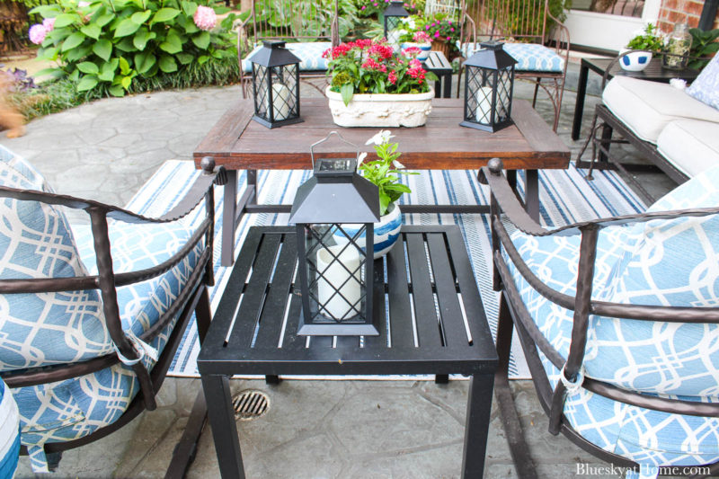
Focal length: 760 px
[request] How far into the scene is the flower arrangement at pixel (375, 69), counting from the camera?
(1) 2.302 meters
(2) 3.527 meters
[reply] 1
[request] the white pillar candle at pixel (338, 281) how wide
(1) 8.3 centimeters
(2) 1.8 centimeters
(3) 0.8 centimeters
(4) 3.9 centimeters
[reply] 1
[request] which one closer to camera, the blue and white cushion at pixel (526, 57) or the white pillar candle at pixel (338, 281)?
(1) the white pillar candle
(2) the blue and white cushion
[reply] 1
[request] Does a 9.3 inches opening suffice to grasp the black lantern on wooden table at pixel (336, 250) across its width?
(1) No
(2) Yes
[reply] 2
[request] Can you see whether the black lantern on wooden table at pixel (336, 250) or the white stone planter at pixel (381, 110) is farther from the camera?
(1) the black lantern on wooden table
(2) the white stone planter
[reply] 2
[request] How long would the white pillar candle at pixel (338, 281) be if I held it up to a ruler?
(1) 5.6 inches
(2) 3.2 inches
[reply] 1
